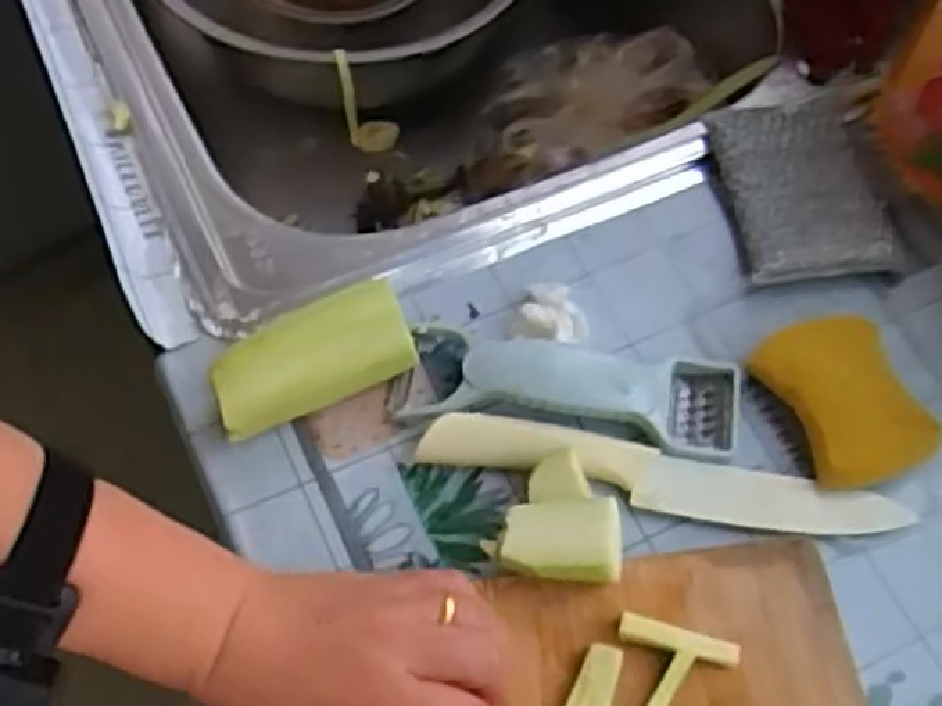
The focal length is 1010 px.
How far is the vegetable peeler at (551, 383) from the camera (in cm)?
53.5
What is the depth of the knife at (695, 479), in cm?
51.7
